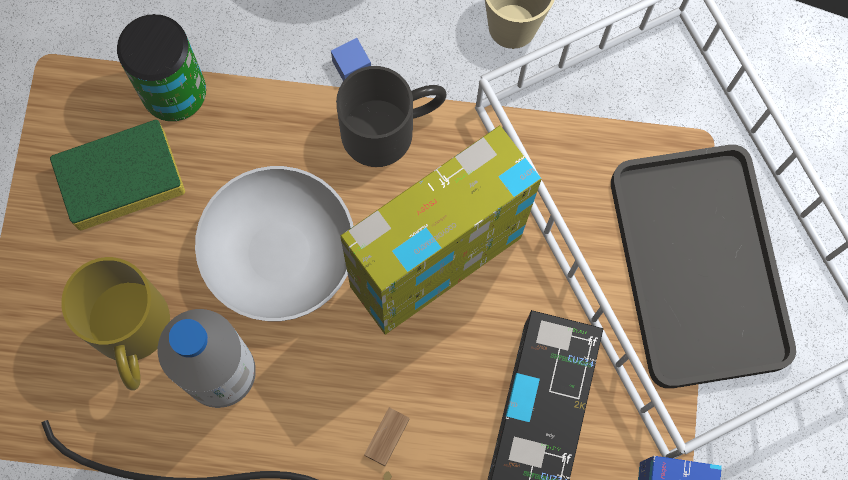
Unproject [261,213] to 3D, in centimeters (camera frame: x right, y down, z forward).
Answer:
(-16.0, -2.6, 129.9)

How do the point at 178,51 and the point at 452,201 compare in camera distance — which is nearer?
the point at 452,201

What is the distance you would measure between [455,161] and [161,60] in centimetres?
30.6

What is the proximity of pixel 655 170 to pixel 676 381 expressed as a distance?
21.5cm

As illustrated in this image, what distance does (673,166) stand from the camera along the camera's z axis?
131.9 cm

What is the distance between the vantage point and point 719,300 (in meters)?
1.286

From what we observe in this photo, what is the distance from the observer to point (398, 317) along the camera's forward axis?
1238 mm

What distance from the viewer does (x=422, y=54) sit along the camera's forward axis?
134.8cm

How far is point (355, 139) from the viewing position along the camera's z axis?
4.095 ft

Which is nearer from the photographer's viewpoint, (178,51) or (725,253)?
(178,51)

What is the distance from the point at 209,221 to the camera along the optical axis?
1.270 m

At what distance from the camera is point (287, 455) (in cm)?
124.7

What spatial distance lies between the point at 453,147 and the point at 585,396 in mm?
294

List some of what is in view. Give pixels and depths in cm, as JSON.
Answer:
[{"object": "sponge", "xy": [117, 175], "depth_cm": 127.6}, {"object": "box", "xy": [440, 229], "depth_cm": 109.0}]

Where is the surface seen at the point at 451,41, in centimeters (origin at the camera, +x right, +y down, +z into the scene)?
(2.8, -20.4, 135.2)

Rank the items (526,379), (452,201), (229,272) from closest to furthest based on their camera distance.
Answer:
(452,201), (526,379), (229,272)

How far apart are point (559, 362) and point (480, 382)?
0.101 meters

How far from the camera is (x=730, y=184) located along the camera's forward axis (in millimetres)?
1315
